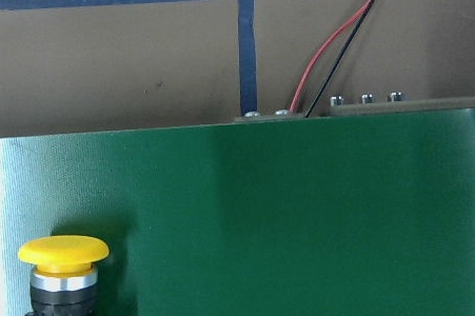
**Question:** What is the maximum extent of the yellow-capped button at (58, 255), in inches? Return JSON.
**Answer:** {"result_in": 1.6}

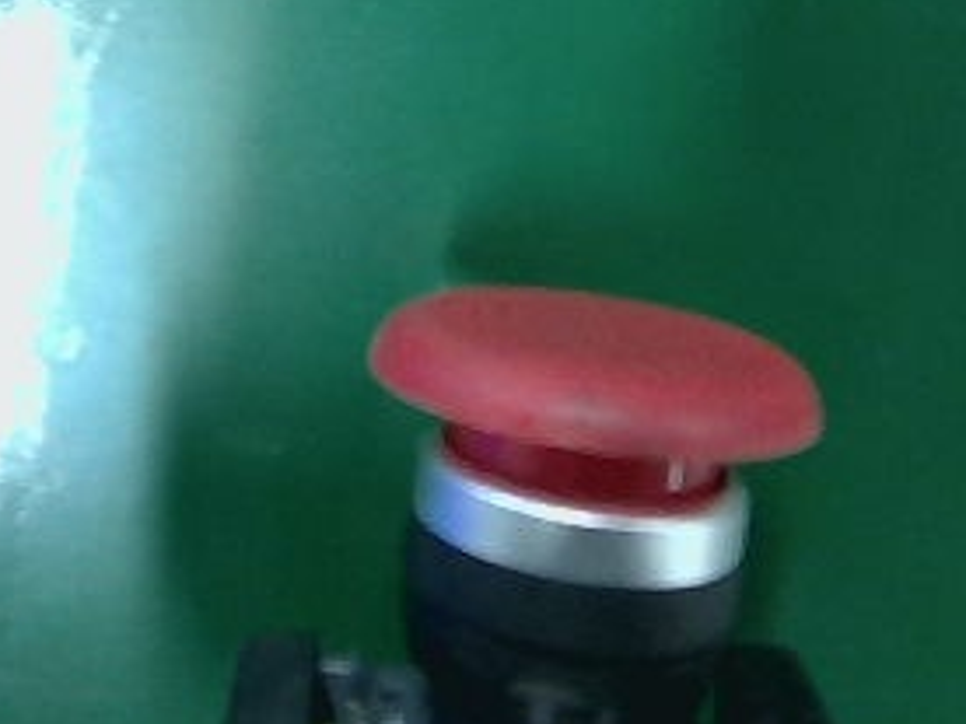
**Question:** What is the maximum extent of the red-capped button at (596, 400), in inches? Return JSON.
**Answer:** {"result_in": 1.6}

